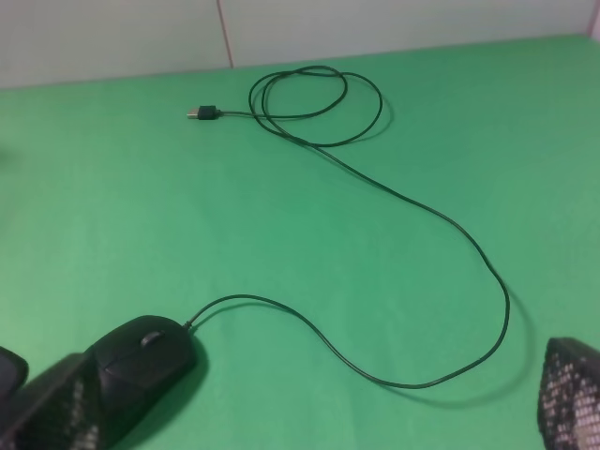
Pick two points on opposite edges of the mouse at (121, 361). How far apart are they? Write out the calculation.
Real span ≈ 5.9 cm
Edges: (99, 339), (158, 398)
Span in the image = √((158 − 99)² + (398 − 339)²) = 83 px
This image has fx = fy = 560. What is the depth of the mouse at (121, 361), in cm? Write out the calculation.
Distance = focal length × real span / span in the image = 560 × 5.9 / 83 = 39.8 cm
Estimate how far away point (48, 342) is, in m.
0.433
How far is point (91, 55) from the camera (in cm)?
64.9
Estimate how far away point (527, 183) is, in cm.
50.5
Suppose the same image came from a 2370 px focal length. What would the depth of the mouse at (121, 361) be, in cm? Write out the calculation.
Distance = focal length × real span / span in the image = 2370 × 5.9 / 83 = 168.5 cm
